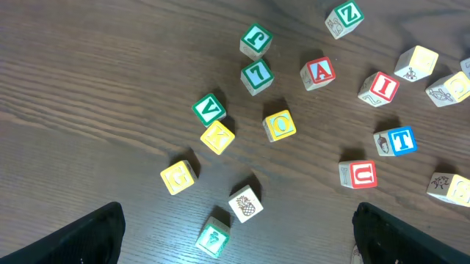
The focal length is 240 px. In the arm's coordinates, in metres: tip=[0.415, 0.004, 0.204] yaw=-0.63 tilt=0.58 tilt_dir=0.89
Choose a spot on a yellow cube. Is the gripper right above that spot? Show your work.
Yellow cube: pixel (217, 136)
Spot straight below the gripper: (229, 179)
Gap right in the picture ≈ -0.015 m
Gap up in the picture ≈ 0.051 m
Picture right, in the arm's axes = (cos(yaw), sin(yaw)) = (cos(-0.63), sin(-0.63)) = (0.808, -0.589)
Picture up, in the arm's axes = (-sin(yaw), cos(yaw)) = (0.589, 0.808)
Move = gap right · picture right + gap up · picture up = -0.015 · (0.808, -0.589) + 0.051 · (0.589, 0.808) = (0.018, 0.050) m
Goal = tip + move = (0.415, 0.004) + (0.018, 0.050) = (0.433, 0.054) m
Distance to move = √(0.018² + 0.050²) = 0.053 m
Lined up (within 0.02 m)? 0.053 ≥ 0.02, so no
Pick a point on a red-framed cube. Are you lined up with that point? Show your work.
Red-framed cube: pixel (317, 72)
Spot straight below the gripper: (229, 179)
Gap right in the picture ≈ 0.104 m
Gap up in the picture ≈ 0.132 m
Picture right, in the arm's axes = (cos(yaw), sin(yaw)) = (cos(-0.63), sin(-0.63)) = (0.808, -0.589)
Picture up, in the arm's axes = (-sin(yaw), cos(yaw)) = (0.589, 0.808)
Move = gap right · picture right + gap up · picture up = 0.104 · (0.808, -0.589) + 0.132 · (0.589, 0.808) = (0.162, 0.045) m
Goal = tip + move = (0.415, 0.004) + (0.162, 0.045) = (0.577, 0.049) m
Distance to move = √(0.162² + 0.045²) = 0.168 m
Lined up (within 0.02 m)? 0.168 ≥ 0.02, so no
